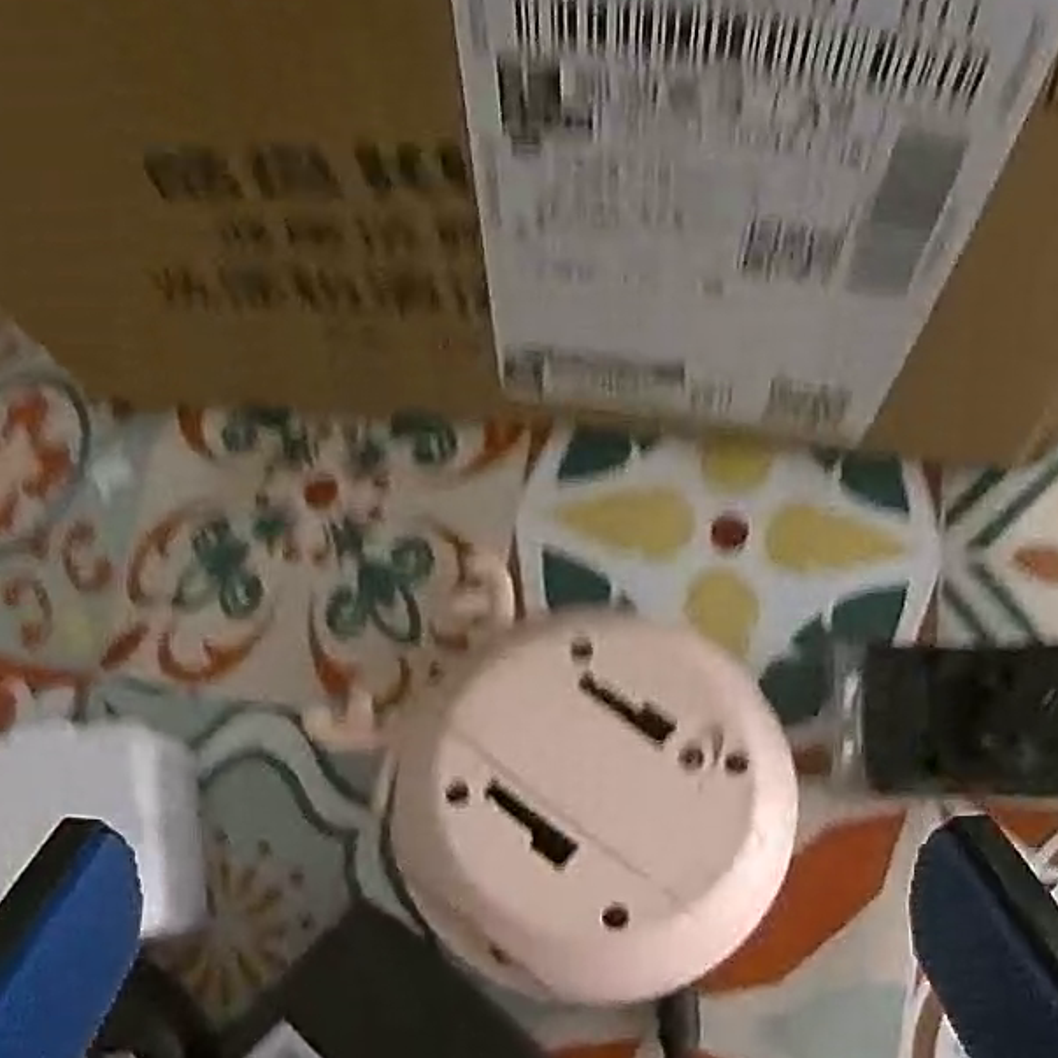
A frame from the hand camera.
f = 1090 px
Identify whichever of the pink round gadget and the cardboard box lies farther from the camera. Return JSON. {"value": "pink round gadget"}
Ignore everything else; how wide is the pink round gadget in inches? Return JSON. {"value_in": 2.8}
